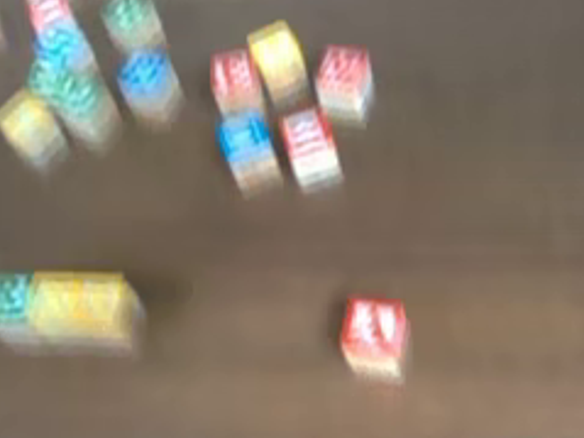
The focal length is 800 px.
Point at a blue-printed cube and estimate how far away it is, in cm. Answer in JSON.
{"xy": [150, 86], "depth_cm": 56.7}
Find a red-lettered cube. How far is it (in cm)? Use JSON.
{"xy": [377, 319], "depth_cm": 43.9}
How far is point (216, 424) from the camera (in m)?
0.46
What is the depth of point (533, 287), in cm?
46.4
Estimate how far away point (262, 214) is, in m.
0.52
